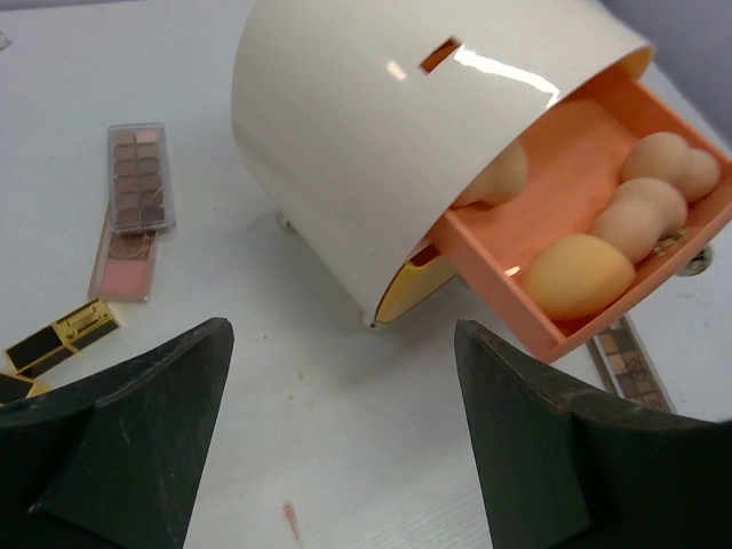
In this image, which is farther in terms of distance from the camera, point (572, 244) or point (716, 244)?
point (716, 244)

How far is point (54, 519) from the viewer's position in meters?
0.07

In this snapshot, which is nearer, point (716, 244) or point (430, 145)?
point (430, 145)

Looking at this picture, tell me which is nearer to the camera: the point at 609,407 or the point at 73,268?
the point at 609,407

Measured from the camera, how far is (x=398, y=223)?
0.743 ft

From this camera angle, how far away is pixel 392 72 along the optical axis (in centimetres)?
21.4

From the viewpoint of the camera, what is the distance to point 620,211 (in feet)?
0.78

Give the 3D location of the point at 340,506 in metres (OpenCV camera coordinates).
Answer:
(-0.013, 0.173, 0.339)

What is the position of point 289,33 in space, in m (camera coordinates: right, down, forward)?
(-0.036, -0.132, 0.240)

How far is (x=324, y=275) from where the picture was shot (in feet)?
1.37

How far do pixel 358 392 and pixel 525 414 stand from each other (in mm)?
301

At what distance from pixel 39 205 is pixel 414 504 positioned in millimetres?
415

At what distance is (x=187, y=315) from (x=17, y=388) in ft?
0.41

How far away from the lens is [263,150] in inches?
11.30

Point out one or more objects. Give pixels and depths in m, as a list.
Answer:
- pink palette (124, 265): 0.385 m
- gold-and-black bar (63, 337): 0.338 m
- brown palette (142, 177): 0.416 m

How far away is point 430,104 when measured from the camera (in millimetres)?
209

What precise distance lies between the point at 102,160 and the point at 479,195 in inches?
14.70

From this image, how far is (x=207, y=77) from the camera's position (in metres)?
0.50
